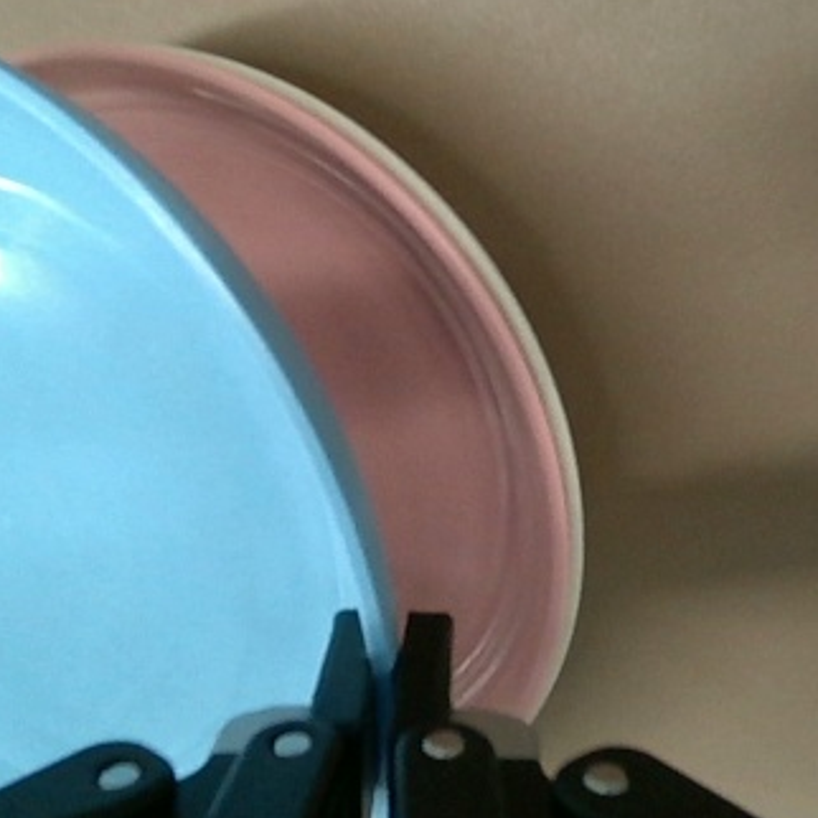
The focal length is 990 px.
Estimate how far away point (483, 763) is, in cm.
11.4
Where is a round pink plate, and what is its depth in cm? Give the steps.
Location: (448, 428)
Edges: (176, 50), (573, 624)
Apparent span = √((573 - 176)² + (624 - 50)²) = 698 px
Real span ≈ 15.1 cm
Depth = focal length · real span / apparent span = 990 · 15.1 / 698 = 21.4 cm
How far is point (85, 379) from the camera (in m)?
0.17
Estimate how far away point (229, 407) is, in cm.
15.8
